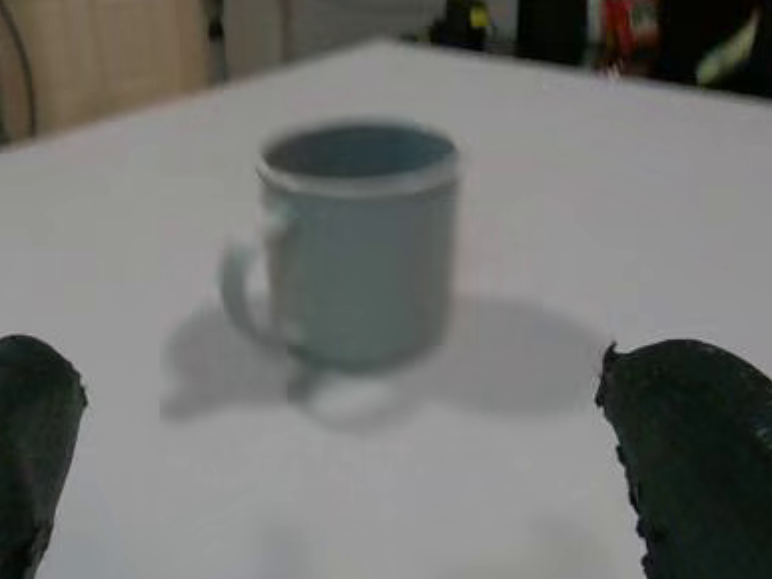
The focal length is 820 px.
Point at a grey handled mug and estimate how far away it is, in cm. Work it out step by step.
Pixel: (358, 244)
Opposite edges: (255, 237), (453, 252)
Size in pixels = sqrt((453 - 255)^2 + (252 - 237)^2) = 199 px
True size: about 8.0 cm
Depth = focal length * true size / size in pixels = 820 * 8.0 / 199 = 33.0 cm
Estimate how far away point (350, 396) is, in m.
0.297
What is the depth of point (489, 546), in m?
0.227
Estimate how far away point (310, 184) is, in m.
0.292
